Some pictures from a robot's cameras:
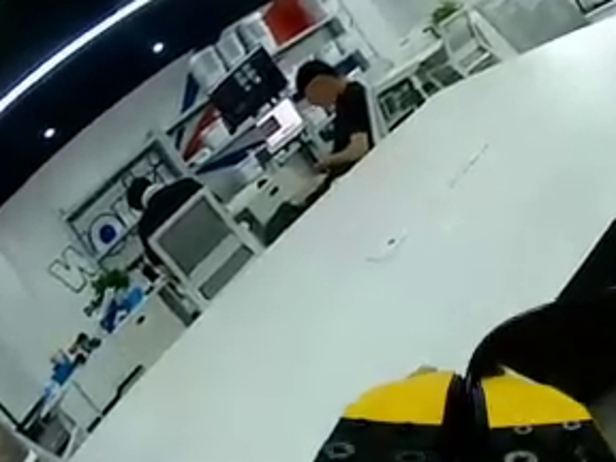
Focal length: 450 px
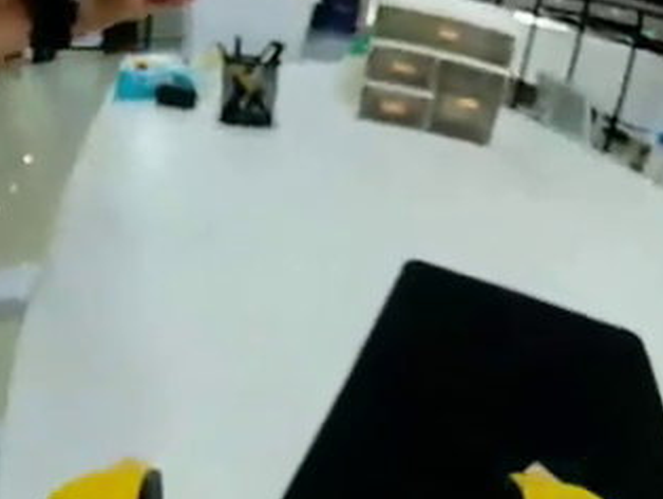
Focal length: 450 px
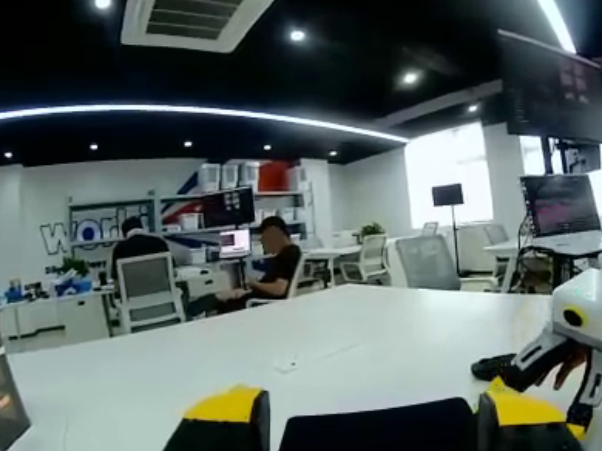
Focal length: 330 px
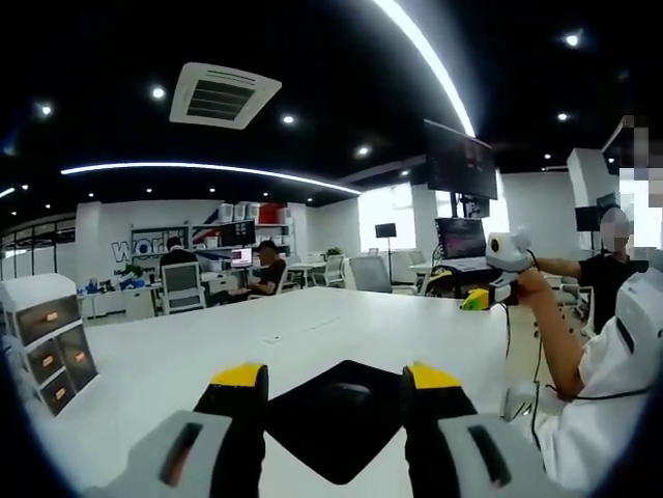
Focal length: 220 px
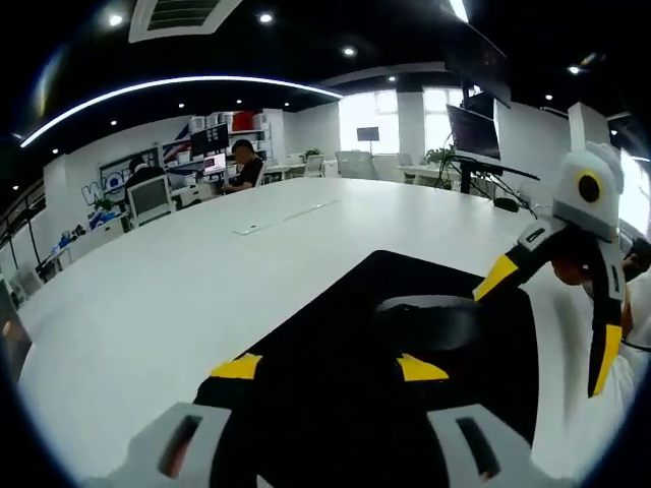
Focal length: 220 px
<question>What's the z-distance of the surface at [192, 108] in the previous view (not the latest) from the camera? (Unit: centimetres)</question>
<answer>The surface at [192, 108] in the previous view (not the latest) is at a depth of 131.8 cm.</answer>
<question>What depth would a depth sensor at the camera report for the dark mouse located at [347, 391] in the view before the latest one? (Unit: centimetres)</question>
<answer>The scene depth at the dark mouse located at [347, 391] in the view before the latest one is 32.2 cm.</answer>
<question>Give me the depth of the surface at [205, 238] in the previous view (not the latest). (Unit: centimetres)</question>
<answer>The surface at [205, 238] in the previous view (not the latest) lies at roughly 433.1 cm from the camera.</answer>
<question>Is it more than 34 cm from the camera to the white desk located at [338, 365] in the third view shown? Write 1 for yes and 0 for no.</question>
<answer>1</answer>
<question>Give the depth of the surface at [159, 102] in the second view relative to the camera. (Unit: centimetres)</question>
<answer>The distance between the lens and the surface at [159, 102] in the second view is 66.3 cm.</answer>
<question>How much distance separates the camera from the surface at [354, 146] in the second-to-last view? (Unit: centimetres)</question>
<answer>The camera's distance to the surface at [354, 146] in the second-to-last view comes out to 349.4 cm.</answer>
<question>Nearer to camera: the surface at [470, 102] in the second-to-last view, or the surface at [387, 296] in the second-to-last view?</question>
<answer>In the depth comparison of the surface at [470, 102] in the second-to-last view and the surface at [387, 296] in the second-to-last view, the closer one is the surface at [387, 296] in the second-to-last view.</answer>
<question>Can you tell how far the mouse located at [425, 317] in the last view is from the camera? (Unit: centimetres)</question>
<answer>The camera is separated from the mouse located at [425, 317] in the last view by 11.2 cm.</answer>
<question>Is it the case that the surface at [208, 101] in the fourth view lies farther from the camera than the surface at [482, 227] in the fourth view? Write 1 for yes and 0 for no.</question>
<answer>1</answer>
